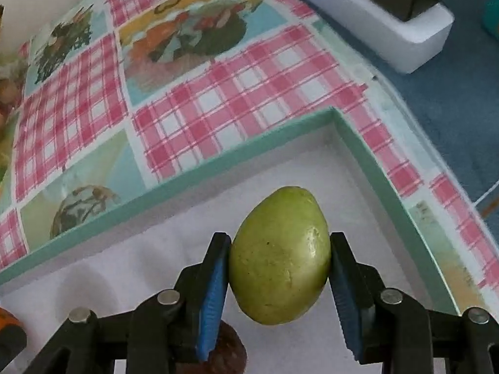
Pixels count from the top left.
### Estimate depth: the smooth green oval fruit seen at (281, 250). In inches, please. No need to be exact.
4 in

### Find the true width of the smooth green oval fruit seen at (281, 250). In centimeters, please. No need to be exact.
4 cm

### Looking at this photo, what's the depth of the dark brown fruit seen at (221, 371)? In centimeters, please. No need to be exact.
10 cm

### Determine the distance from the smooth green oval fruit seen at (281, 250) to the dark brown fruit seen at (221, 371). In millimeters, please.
59 mm

